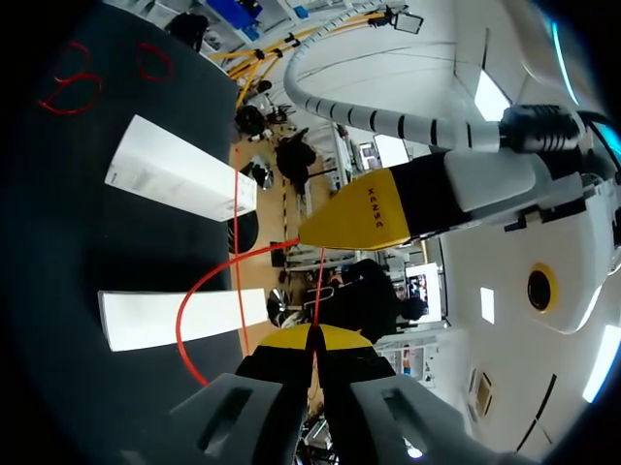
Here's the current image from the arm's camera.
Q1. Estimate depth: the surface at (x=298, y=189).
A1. 2.62 m

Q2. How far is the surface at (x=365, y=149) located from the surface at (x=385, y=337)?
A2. 4.10 m

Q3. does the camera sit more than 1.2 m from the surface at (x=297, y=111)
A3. yes

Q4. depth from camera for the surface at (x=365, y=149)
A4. 2.29 m

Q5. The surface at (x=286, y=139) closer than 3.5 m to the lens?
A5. yes

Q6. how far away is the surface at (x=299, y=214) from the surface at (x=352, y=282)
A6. 1.32 m

